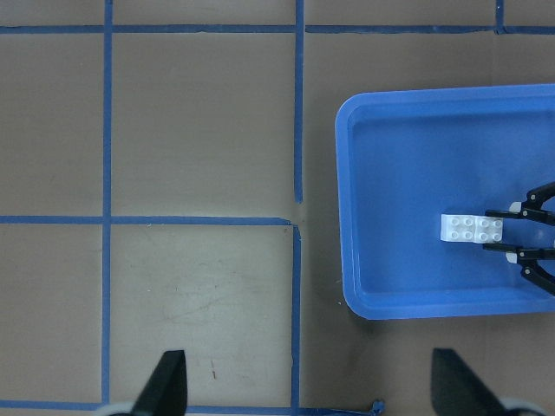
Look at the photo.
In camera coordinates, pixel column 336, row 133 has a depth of 47 centimetres.
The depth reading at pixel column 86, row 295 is 51 centimetres.
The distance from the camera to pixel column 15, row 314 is 51 centimetres.
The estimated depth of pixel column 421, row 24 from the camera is 50 centimetres.
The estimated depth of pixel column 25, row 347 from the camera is 51 centimetres.
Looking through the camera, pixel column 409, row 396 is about 50 centimetres away.
